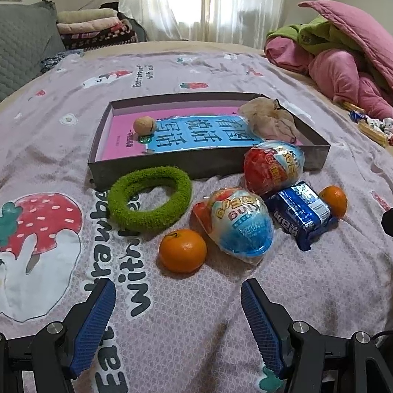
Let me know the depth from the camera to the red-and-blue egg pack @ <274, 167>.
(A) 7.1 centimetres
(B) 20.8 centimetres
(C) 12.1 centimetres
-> (B)
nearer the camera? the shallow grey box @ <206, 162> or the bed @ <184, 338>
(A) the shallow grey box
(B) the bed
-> (B)
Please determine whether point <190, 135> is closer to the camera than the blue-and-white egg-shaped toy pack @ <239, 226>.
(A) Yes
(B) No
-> (B)
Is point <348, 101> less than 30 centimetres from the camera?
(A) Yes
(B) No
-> (B)
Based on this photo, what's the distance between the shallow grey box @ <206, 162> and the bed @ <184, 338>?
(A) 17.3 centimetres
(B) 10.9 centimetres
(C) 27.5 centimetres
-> (A)
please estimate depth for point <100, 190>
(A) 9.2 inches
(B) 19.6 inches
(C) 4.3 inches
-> (A)
